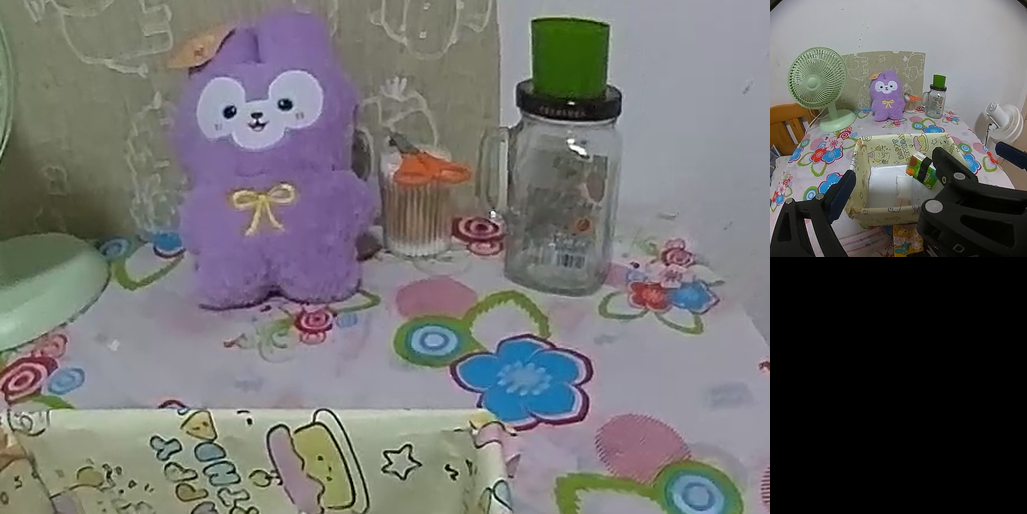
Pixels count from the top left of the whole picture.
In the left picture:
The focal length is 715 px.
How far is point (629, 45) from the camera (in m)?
0.51
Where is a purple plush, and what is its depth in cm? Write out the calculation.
Position in the image: (270, 162)
Edge pixels: (182, 165), (351, 153)
Size in the image = sqrt((351 - 182)**2 + (165 - 153)**2) = 169 px
Physical size ~ 12.1 cm
Distance from the camera = focal length * physical size / size in the image = 715 * 12.1 / 169 = 51.2 cm
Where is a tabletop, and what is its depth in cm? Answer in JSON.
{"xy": [693, 394], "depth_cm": 38.1}
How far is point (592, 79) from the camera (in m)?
0.40
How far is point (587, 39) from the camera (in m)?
0.39
